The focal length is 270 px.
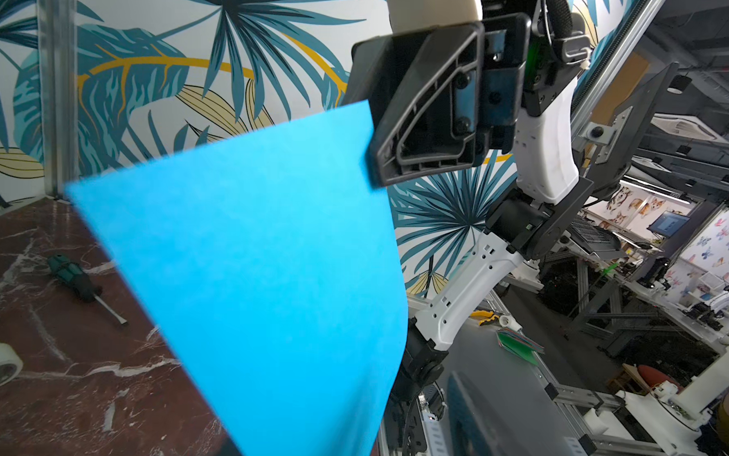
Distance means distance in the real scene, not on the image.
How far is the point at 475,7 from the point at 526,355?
3.004 ft

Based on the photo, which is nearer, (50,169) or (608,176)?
(608,176)

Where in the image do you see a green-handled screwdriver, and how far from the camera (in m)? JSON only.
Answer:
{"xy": [79, 281], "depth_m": 0.439}

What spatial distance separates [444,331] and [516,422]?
34.3 cm

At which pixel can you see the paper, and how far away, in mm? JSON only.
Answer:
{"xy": [255, 281], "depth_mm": 55}

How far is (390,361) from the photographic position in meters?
0.137

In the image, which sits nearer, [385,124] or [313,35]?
[385,124]

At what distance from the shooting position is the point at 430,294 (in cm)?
87.3

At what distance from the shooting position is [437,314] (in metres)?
0.453

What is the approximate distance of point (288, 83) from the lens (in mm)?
584

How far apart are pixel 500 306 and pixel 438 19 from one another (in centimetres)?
107.5

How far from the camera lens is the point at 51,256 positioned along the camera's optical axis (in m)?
0.480

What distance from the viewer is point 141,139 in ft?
2.008

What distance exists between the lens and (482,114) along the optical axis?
0.152 m

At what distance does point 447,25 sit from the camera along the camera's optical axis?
0.443 feet

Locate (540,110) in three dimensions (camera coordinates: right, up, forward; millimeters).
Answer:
(173, 108, 266)

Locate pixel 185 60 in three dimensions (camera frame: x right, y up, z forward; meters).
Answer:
(-0.358, 0.314, 0.556)

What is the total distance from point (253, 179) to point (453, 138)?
0.397ft

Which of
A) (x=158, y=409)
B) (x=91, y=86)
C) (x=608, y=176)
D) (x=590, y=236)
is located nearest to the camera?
(x=158, y=409)
